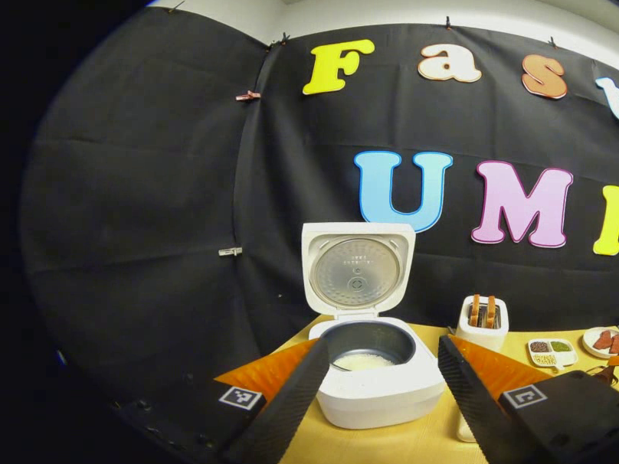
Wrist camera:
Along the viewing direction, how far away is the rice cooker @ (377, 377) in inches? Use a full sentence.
Along the camera's viewing axis, the rice cooker @ (377, 377) is 11.9 in out.

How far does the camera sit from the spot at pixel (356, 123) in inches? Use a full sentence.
Along the camera's viewing axis, the spot at pixel (356, 123) is 31.0 in out.

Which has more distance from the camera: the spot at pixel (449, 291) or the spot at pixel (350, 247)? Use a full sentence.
In this photo, of the spot at pixel (350, 247) and the spot at pixel (449, 291), the more distant one is the spot at pixel (449, 291).

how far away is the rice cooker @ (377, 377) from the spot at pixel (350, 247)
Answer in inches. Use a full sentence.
A string stretched from the spot at pixel (350, 247) to the rice cooker @ (377, 377) would measure 11.4 in.

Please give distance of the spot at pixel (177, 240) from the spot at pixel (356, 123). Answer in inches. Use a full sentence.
The spot at pixel (177, 240) and the spot at pixel (356, 123) sit about 31.2 in from each other.

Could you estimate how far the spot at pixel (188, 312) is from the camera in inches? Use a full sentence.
In camera coordinates, the spot at pixel (188, 312) has a depth of 32.4 in.

